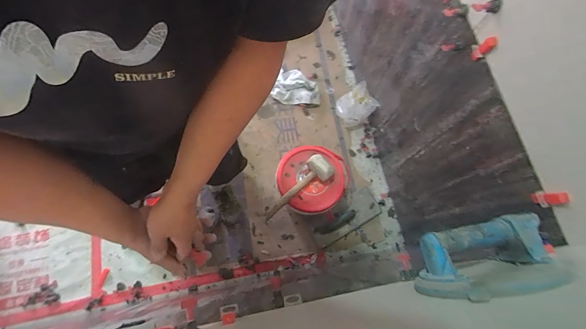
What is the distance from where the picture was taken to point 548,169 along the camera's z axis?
1.857ft

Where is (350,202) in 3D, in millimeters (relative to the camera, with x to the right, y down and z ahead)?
(256, 174, 1281)

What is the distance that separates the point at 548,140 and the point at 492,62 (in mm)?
211

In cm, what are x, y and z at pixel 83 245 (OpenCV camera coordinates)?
(-93.8, 36.2, 121.3)

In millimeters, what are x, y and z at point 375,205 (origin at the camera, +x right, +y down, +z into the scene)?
(364, 183, 1276)

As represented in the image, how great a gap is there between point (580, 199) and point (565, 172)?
52 millimetres

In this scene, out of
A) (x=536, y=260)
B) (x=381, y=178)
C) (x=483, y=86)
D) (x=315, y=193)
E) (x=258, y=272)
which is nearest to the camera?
(x=536, y=260)

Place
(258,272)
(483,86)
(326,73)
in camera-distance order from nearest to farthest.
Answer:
1. (483,86)
2. (258,272)
3. (326,73)

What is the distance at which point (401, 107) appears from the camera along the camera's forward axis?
1.104 metres

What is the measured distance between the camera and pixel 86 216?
0.398 m

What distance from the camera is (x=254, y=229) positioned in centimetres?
124.1

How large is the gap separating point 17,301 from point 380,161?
5.471ft

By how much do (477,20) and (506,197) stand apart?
1.352ft

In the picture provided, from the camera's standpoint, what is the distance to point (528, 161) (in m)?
0.602

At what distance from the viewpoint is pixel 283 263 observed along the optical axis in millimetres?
1199

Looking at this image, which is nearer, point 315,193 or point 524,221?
point 524,221

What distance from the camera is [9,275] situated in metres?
1.145

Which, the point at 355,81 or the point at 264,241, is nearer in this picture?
the point at 264,241

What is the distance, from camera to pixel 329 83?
4.831ft

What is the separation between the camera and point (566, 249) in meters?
0.564

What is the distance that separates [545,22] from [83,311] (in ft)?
5.466

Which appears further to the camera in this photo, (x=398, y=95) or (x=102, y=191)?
(x=398, y=95)

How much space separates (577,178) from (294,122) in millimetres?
1042
